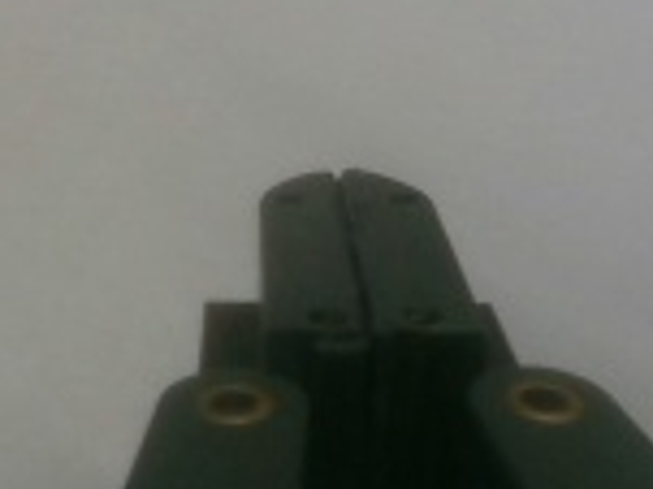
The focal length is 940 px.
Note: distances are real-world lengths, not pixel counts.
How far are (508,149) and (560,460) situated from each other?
0.520ft

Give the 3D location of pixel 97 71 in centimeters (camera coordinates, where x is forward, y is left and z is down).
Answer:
(22.3, 5.6, -4.2)

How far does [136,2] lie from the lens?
235mm

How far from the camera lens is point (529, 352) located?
0.635 feet

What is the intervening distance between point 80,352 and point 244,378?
0.12m

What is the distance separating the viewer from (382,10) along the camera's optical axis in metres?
0.24

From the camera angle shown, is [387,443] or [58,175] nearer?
[387,443]

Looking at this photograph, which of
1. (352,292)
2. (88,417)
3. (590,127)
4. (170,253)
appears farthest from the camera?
(590,127)

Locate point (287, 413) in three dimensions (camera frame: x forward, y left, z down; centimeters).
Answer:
(7.2, 0.3, 1.3)

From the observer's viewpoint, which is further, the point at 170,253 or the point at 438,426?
the point at 170,253

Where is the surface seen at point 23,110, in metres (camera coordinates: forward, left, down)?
(0.215, 0.071, -0.032)

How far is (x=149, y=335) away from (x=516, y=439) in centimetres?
12.8

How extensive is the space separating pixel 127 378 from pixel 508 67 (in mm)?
120

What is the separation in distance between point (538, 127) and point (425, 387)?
0.15 metres

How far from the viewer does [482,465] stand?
0.235ft

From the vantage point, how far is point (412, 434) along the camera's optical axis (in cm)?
8.3

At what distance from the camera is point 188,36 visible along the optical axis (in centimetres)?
23.1

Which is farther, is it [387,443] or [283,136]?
[283,136]

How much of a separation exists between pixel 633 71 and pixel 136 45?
4.84 inches

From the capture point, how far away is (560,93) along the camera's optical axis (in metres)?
0.23

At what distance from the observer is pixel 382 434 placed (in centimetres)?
8.3

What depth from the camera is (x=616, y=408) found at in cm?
7.4

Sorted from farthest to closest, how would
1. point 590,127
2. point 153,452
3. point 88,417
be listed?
point 590,127 → point 88,417 → point 153,452
